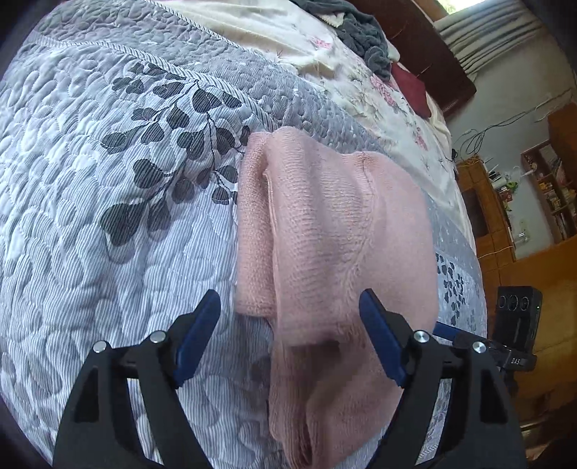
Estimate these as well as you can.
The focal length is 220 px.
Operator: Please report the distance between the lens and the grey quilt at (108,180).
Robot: 10.2 cm
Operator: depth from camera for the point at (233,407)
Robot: 10.7 cm
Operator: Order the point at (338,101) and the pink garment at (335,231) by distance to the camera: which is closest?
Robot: The pink garment at (335,231)
